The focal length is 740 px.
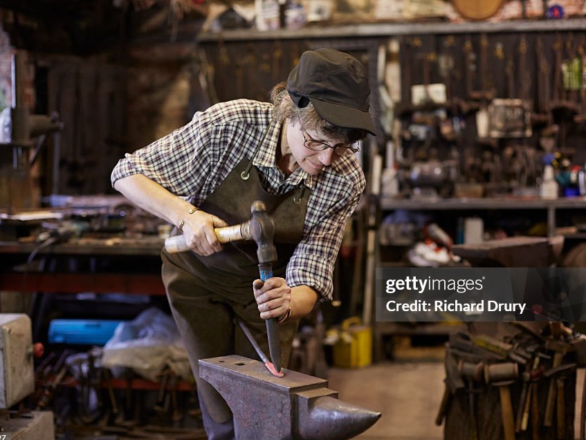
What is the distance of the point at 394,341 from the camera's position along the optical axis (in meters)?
5.71

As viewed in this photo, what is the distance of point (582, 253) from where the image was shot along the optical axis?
201 inches

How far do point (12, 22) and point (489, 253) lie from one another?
405 centimetres

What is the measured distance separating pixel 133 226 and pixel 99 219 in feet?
0.63

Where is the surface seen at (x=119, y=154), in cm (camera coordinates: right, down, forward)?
(-155, -58, 664)

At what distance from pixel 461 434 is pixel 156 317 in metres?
1.86

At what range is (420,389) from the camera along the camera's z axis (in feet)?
16.2

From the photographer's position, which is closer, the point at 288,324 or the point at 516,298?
the point at 288,324

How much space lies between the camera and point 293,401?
6.15 feet

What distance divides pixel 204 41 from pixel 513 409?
4.42m

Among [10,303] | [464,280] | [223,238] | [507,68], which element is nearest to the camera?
[223,238]

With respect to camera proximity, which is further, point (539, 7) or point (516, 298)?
point (539, 7)

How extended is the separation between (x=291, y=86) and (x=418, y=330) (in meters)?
3.81

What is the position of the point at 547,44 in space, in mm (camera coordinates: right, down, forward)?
(2082, -1431, 6006)

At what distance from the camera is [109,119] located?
6.50m

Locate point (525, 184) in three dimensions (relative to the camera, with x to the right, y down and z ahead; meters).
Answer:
(1.87, -0.28, 5.92)

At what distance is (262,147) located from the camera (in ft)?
7.92

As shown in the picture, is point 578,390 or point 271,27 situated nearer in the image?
point 578,390

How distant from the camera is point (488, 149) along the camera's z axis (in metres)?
6.16

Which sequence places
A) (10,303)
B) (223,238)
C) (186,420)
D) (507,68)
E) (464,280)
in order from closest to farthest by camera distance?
(223,238)
(464,280)
(186,420)
(10,303)
(507,68)

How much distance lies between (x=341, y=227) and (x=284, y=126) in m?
0.39

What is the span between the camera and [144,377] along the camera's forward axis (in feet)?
12.8

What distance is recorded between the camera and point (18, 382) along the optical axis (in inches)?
122
